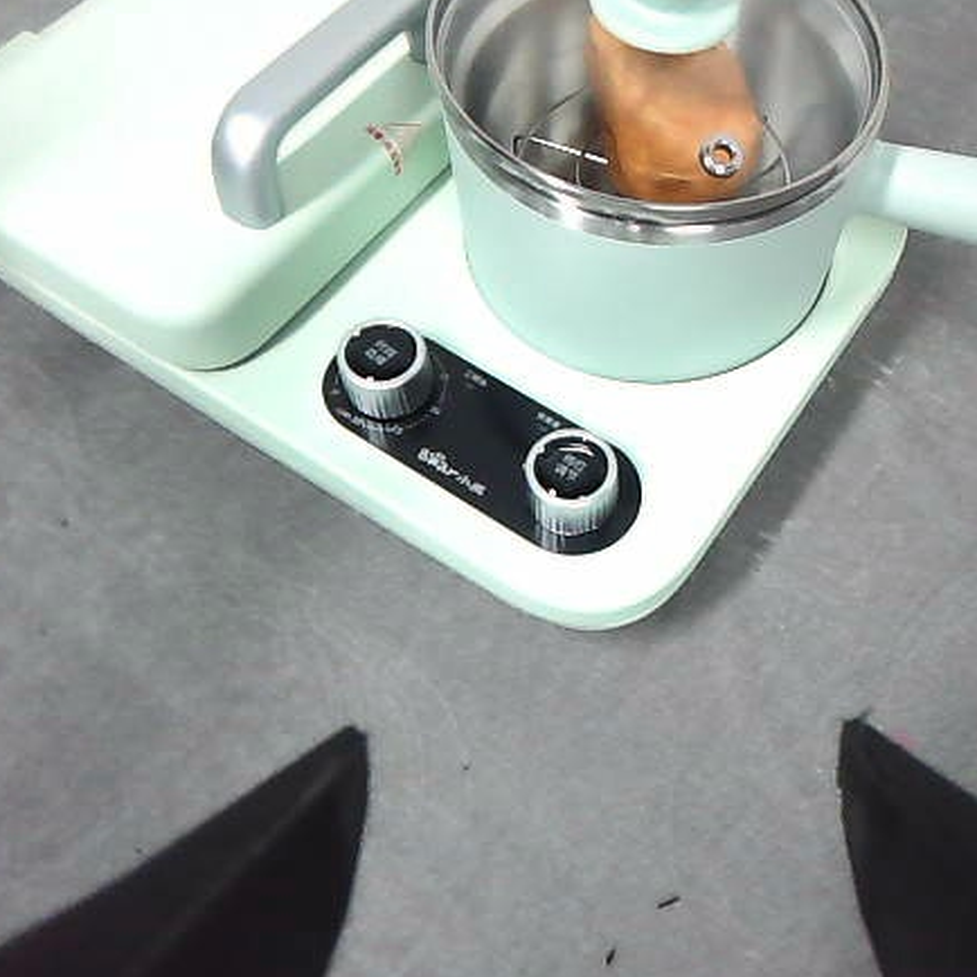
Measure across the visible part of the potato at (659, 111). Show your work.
Real span ≈ 5.8 cm
Opposite edges: (599, 111), (757, 111)
Apparent span = 757 - 599 = 158 px
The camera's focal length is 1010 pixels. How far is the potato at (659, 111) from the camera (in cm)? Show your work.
Distance from the camera = focal length · real span / apparent span = 1010 · 5.8 / 158 = 37.1 cm
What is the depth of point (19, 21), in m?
0.56
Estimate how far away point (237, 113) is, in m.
0.35
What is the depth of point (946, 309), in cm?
48.6
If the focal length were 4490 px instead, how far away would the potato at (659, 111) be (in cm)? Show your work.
Distance from the camera = focal length · real span / apparent span = 4490 · 5.8 / 158 = 164.8 cm
